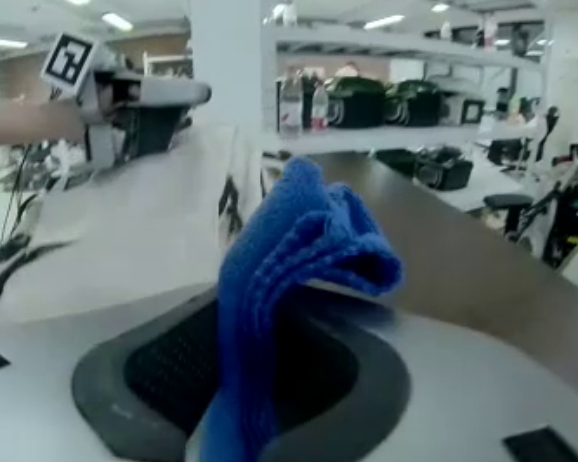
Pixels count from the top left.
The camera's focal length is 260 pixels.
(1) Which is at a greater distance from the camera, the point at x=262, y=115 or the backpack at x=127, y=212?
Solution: The point at x=262, y=115.
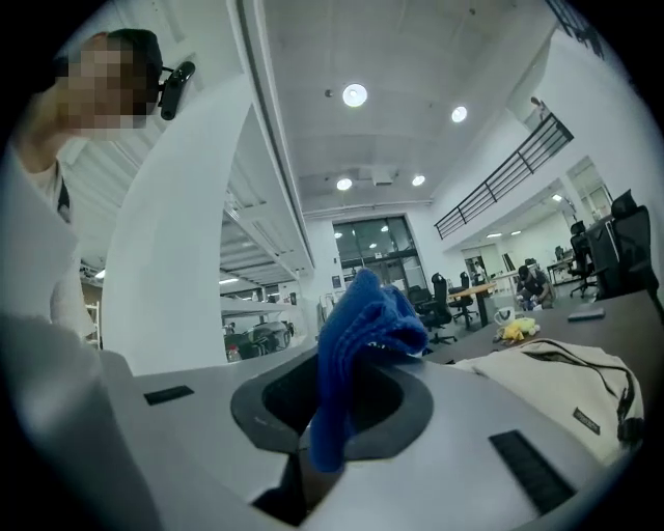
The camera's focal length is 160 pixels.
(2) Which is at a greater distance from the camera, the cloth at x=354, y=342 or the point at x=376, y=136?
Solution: The point at x=376, y=136.
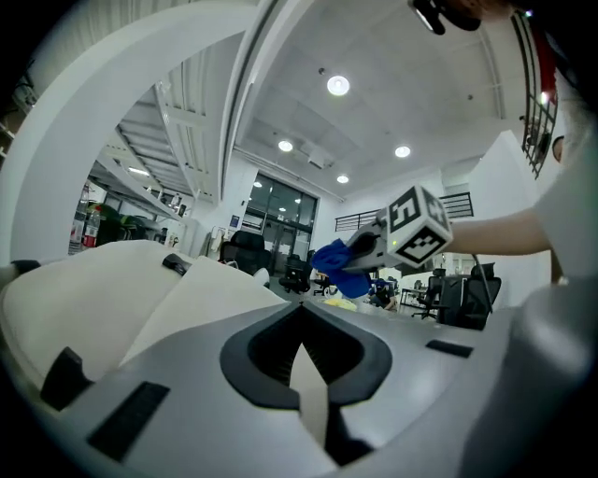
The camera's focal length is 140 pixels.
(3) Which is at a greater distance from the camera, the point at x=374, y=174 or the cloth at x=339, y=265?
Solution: The point at x=374, y=174.
